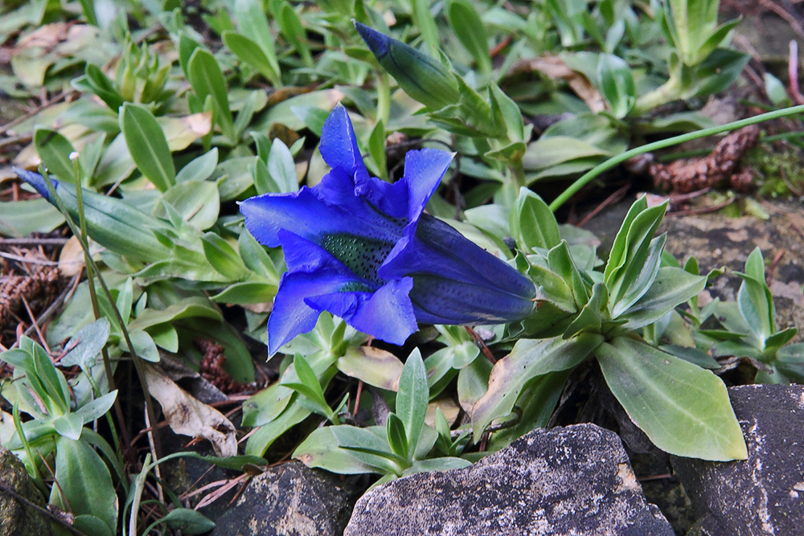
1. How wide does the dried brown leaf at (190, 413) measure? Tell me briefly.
0.3 inches or so.
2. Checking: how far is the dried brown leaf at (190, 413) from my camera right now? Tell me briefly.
I'd say 8.2 inches.
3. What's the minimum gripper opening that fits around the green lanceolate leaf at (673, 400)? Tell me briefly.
Approximately 0.6 inches.
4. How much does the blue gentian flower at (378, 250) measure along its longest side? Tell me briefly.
Roughly 2.0 inches at its longest.
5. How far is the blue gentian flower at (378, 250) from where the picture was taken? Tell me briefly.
6.5 inches from the camera.
